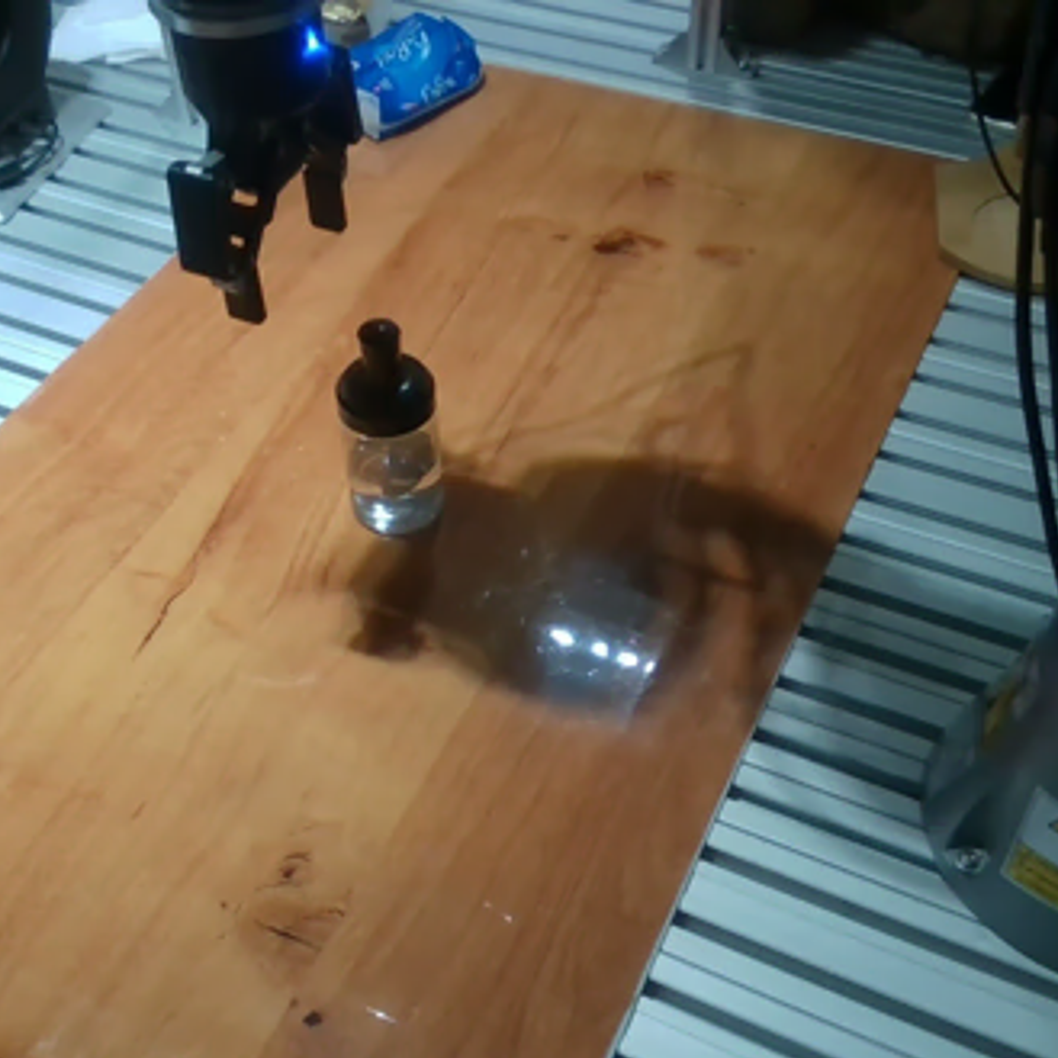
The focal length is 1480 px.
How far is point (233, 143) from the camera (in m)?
0.74
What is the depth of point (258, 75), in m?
0.71
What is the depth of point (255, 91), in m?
0.72
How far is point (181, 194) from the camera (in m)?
0.73
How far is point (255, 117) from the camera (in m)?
0.73
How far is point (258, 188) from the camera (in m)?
0.76
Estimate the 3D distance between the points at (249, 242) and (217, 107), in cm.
7.2
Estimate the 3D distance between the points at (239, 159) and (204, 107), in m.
0.03
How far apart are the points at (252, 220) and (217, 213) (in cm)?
3.2
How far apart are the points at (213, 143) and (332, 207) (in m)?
0.12
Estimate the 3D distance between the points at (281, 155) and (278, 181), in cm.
1.5
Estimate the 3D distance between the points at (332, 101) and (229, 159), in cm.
10.3
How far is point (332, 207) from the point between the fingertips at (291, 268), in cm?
4.5
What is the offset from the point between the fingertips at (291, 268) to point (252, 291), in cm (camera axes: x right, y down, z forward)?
-1.4, 2.2, -4.8
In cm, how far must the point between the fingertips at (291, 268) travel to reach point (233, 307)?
5.6
